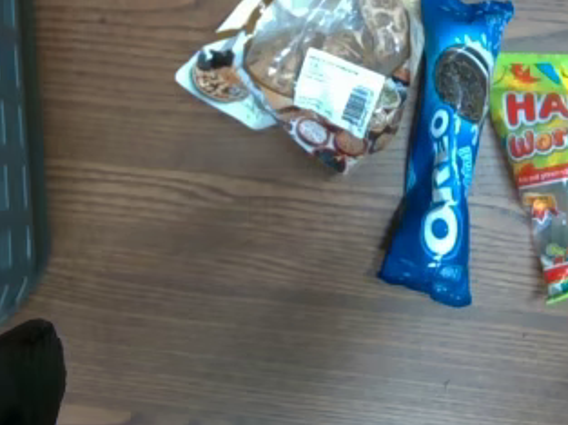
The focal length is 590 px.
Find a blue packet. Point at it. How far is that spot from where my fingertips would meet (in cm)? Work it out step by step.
Where the fingertips would meet: at (359, 356), depth ≈ 9.5 cm
Blue packet: at (425, 264), depth ≈ 35.4 cm
Forward = object depth - fingertip depth = 35.4 - 9.5 = 25.9 cm
Right of the fingertips ≈ 3.7 cm
Down from the fingertips ≈ 3.6 cm
Total distance = √(forward² + right² + down²) = √(25.9² + 3.7² + 3.6²) = 26.4 cm
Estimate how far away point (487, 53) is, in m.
0.36
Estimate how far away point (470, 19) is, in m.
0.37
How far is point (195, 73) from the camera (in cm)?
38.7
